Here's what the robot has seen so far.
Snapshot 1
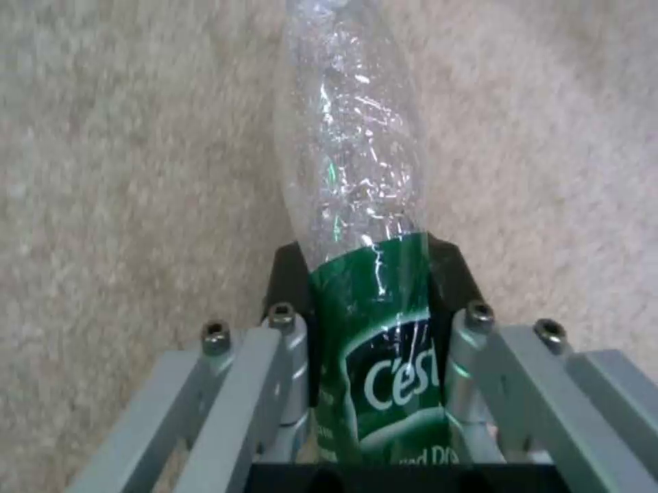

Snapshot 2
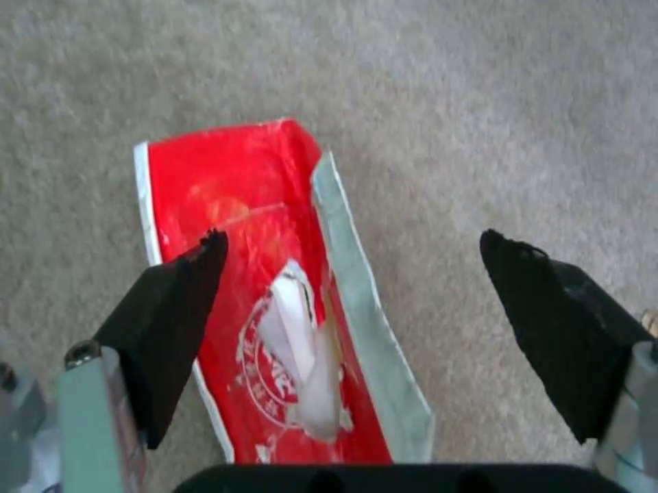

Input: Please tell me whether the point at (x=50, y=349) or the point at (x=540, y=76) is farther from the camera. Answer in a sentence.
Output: The farther one is the point at (x=540, y=76).
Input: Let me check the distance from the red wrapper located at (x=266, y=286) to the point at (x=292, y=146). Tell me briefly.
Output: Around 4.8 centimetres, point to point.
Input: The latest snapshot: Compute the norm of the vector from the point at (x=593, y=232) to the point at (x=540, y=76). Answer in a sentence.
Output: They're about 9.2 centimetres apart.
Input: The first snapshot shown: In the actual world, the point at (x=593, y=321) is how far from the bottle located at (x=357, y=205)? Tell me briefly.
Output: roughly 18.4 centimetres
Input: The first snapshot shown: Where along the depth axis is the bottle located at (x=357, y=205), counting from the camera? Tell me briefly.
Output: Somewhere near 10.6 centimetres.
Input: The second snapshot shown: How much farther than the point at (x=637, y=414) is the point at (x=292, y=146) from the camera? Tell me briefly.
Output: Estimated 7.6 centimetres.
